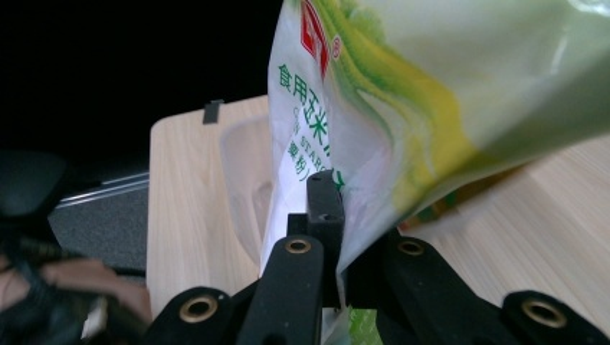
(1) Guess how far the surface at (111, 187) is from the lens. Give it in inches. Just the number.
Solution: 47.6
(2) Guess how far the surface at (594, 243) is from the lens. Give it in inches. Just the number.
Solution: 12.0
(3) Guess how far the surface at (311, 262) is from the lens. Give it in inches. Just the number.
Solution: 2.6
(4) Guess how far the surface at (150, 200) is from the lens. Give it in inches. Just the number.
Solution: 14.4
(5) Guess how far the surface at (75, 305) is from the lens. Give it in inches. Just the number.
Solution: 6.0
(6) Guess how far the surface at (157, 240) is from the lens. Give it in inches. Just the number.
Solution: 13.0
